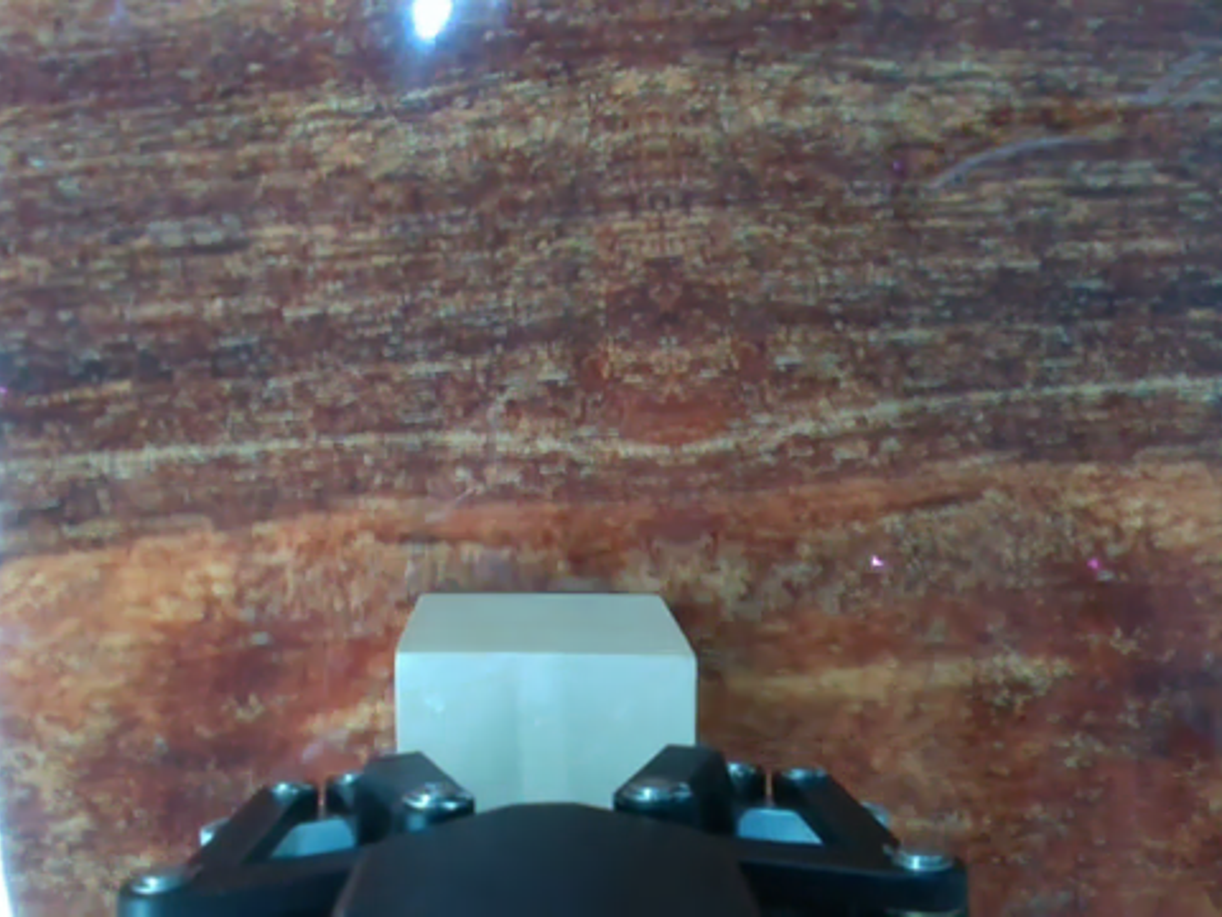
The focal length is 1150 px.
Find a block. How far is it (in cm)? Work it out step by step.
Location: (543, 678)
Edges: (398, 701), (693, 701)
Size in pixels = 693 - 398 = 295 px
True size ~ 4.7 cm
Distance = focal length * true size / size in pixels = 1150 * 4.7 / 295 = 18.3 cm
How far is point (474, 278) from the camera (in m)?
0.281
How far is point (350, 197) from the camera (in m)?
0.279
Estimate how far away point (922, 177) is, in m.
0.284
